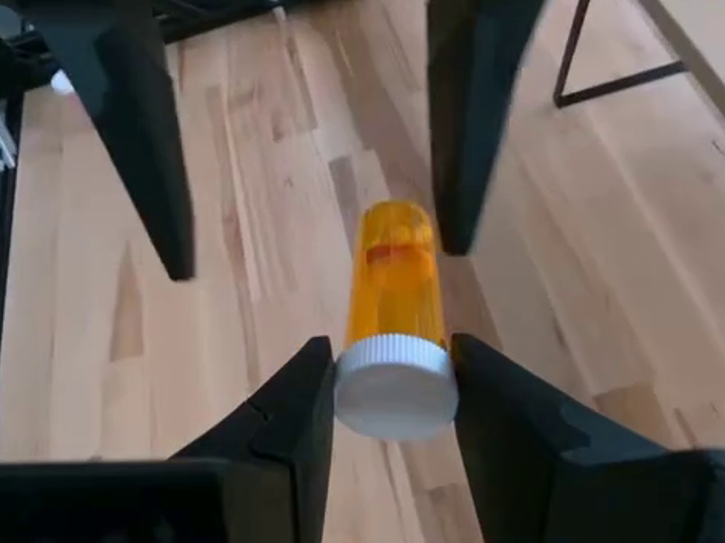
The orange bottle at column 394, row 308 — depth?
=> about 10.3 cm
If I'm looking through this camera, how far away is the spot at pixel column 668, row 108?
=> about 41.2 cm
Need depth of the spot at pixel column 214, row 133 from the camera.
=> about 47.4 cm
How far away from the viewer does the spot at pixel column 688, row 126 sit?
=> about 40.3 cm
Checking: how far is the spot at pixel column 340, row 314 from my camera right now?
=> about 38.2 cm
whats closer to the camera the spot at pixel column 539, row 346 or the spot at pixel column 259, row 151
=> the spot at pixel column 539, row 346
